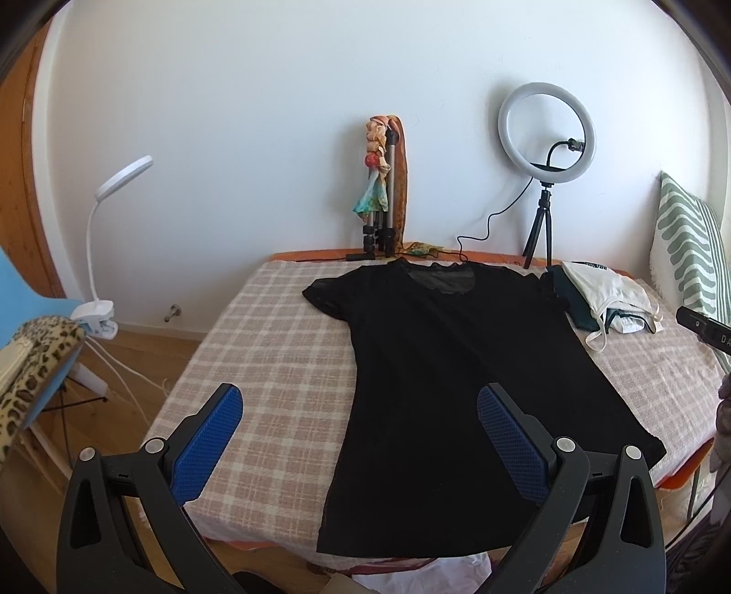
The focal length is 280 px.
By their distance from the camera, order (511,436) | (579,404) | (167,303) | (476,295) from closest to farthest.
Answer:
1. (511,436)
2. (579,404)
3. (476,295)
4. (167,303)

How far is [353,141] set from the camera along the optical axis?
576 mm

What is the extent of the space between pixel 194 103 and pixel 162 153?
0.606ft

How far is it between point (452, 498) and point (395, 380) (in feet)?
0.519

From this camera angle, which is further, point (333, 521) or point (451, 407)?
point (451, 407)

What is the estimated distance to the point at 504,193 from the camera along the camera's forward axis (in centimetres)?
60.4

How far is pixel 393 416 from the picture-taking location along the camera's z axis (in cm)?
28.7

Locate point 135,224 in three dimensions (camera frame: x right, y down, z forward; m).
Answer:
(-0.779, -0.273, 0.714)

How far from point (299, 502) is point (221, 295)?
77.7 centimetres

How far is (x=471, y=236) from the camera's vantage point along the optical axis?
67.9 centimetres

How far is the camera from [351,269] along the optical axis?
612 mm

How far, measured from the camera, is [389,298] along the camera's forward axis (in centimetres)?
48.6

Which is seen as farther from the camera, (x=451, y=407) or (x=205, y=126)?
(x=205, y=126)

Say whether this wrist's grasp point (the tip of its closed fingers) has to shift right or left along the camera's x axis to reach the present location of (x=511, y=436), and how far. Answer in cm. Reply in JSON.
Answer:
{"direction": "right", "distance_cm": 5.0}

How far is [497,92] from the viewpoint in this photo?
0.464m

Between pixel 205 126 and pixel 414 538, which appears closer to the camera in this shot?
pixel 414 538

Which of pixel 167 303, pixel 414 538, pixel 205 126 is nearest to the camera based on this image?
pixel 414 538

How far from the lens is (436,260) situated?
639mm

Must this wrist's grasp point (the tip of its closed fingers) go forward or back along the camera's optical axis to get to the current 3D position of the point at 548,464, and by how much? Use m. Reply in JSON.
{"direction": "back", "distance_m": 0.076}

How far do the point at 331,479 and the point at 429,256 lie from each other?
545 millimetres

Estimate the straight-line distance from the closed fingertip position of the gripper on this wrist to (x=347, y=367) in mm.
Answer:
238

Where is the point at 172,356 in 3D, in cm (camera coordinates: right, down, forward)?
(-71.6, 20.5, 88.5)

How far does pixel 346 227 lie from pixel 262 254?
0.256 metres

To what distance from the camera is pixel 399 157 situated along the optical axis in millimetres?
554

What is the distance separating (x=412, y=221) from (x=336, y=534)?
0.654 m

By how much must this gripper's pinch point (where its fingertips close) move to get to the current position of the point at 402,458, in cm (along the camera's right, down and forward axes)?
(4.1, 11.9, 11.4)

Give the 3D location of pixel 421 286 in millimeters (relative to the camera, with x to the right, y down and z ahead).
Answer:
(117, -32, 528)
